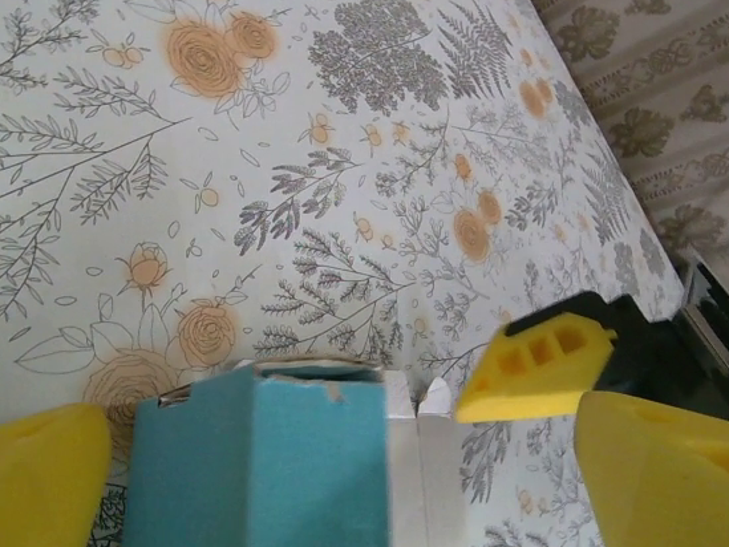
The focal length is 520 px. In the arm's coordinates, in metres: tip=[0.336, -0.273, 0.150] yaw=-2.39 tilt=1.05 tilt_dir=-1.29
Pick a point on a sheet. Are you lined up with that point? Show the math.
Sheet: at (205, 142)
Where the gripper would land if lowered vertically: (141, 445)
Offset right in the picture ~ 0.021 m
Offset up in the picture ~ 0.141 m
Picture right, in the arm's axes = (cos(yaw), sin(yaw)) = (cos(-2.39), sin(-2.39)) = (-0.731, -0.683)
Picture up, in the arm's axes = (-sin(yaw), cos(yaw)) = (0.683, -0.731)
Move = offset right * picture right + offset up * picture up = 0.021 * (-0.731, -0.683) + 0.141 * (0.683, -0.731) = (0.081, -0.117) m
New position = tip + move = (0.336, -0.273) + (0.081, -0.117) = (0.417, -0.390) m
Distance to move = sqrt(0.081**2 + (-0.117)**2) = 0.142 m
Lined up (within 0.02 m)? 0.142 >= 0.02, so no
